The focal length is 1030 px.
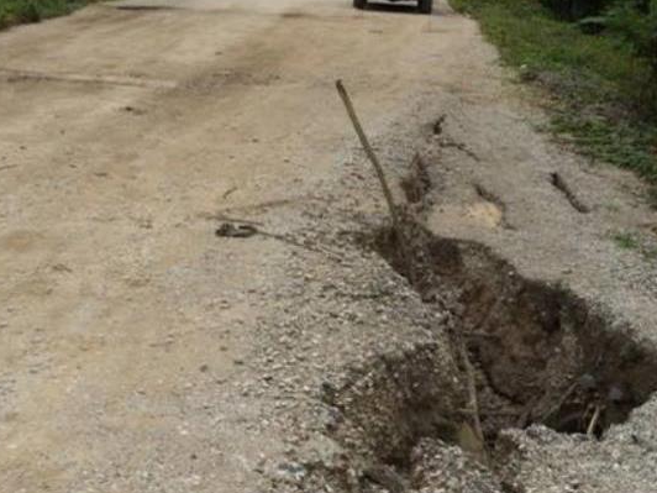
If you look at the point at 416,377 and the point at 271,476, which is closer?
the point at 271,476

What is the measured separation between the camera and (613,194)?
760 centimetres

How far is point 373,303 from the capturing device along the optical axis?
514 centimetres

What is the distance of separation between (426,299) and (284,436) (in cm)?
226

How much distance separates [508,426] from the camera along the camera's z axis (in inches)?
196

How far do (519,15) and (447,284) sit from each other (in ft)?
47.4

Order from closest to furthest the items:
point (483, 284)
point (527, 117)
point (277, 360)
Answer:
point (277, 360) → point (483, 284) → point (527, 117)

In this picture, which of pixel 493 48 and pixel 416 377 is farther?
pixel 493 48

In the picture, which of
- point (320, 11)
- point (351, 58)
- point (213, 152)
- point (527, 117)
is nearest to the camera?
point (213, 152)

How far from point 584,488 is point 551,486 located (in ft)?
0.40

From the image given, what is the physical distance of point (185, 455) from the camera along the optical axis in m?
3.58

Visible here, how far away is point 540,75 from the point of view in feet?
40.0

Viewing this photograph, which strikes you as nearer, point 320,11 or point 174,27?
point 174,27

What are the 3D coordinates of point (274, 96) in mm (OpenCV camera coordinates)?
(-516, -1438, 9897)

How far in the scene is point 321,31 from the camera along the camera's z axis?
50.0 feet

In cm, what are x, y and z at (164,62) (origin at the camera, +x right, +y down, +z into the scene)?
(-184, -207, 1157)

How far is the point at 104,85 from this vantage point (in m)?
9.93

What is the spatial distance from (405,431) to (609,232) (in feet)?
9.48

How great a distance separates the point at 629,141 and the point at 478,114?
1451 mm

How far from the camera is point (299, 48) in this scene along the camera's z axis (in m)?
13.2

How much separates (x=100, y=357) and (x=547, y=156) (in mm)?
5193

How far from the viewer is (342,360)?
4460mm

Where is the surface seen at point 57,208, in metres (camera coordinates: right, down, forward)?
(-1.59, -0.23, 6.11)
